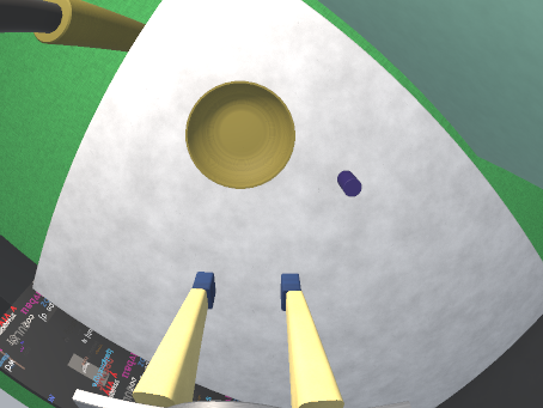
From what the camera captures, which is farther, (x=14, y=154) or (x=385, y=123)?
(x=14, y=154)

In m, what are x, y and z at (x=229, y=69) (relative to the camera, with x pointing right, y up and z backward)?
(-0.064, 0.200, -0.435)

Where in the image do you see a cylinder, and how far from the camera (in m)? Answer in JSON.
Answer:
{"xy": [349, 183], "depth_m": 0.464}

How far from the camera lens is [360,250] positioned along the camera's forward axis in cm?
56.6

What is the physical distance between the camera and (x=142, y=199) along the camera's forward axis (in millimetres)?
512

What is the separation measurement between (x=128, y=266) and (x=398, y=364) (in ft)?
2.35

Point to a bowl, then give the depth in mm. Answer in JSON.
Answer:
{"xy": [239, 134], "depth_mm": 471}

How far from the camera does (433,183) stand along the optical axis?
51.7cm

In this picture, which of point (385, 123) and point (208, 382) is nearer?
point (385, 123)

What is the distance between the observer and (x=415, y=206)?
21.03 inches

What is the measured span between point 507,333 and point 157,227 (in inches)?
40.59

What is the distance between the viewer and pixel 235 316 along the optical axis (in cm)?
62.2

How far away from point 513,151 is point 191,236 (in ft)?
3.89

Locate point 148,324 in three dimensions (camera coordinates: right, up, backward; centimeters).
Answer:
(-27.5, -27.4, -63.2)

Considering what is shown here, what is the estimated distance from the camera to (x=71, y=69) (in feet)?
3.89

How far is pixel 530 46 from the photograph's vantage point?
42.1 cm

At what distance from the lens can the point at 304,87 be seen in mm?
449

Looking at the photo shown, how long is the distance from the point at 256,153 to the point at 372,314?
432 millimetres
